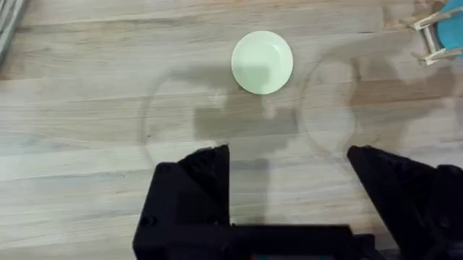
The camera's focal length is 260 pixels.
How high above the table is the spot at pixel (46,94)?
approximately 0.0 inches

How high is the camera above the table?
approximately 19.9 inches

